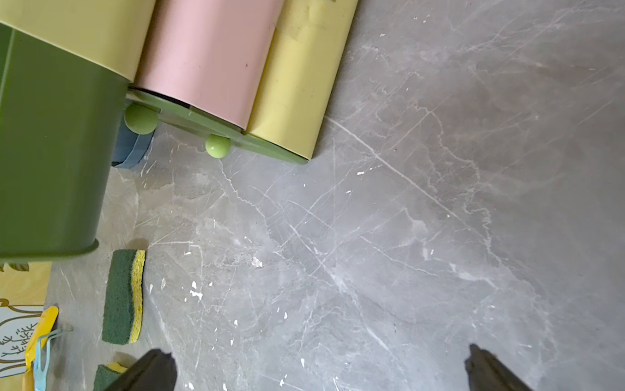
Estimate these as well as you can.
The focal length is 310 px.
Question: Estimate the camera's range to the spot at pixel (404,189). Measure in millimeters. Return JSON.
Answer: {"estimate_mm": 230}

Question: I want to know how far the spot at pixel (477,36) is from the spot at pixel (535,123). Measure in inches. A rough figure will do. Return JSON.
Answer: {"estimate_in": 3}

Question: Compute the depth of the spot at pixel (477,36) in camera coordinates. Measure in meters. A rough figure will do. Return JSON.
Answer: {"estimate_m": 0.22}

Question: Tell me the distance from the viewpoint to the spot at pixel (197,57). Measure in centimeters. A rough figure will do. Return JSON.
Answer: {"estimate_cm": 17}

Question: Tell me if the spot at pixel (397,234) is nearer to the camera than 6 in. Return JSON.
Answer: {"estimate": false}

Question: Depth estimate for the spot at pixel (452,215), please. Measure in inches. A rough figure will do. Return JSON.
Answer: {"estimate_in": 8}

